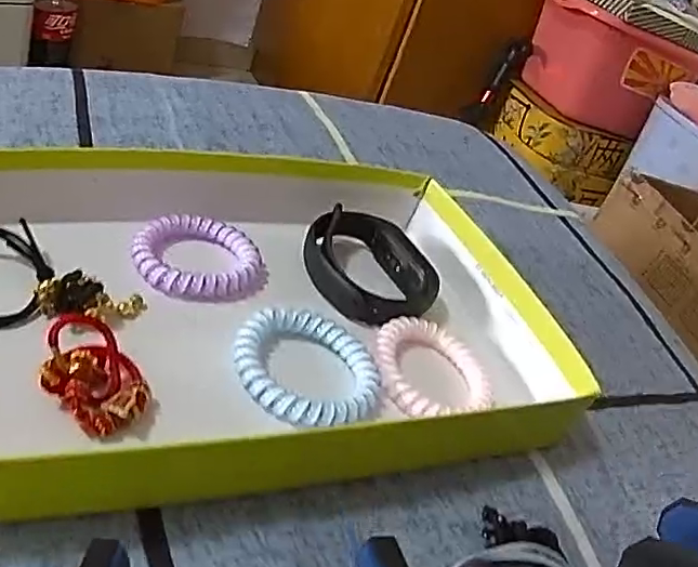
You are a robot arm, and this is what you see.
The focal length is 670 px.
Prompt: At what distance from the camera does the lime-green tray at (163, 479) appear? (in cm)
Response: Approximately 16.5 centimeters.

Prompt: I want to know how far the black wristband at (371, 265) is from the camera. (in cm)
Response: The camera is 31.3 centimeters from the black wristband at (371, 265).

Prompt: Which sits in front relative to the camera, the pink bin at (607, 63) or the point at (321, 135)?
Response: It looks like the point at (321, 135) is nearer.

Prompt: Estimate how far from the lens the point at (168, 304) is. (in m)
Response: That's 0.242 meters.

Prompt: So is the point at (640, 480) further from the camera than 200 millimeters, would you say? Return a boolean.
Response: true

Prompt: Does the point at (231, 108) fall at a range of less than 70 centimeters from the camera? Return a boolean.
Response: true

